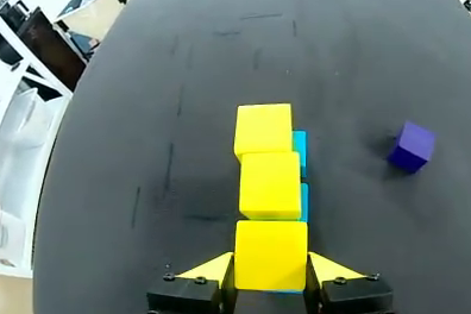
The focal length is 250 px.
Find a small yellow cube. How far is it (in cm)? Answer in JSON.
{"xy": [264, 125], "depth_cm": 13.7}
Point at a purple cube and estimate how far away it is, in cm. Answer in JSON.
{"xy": [415, 143], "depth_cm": 18.4}
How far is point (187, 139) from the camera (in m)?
0.24
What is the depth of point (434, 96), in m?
0.23
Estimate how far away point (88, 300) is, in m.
0.18
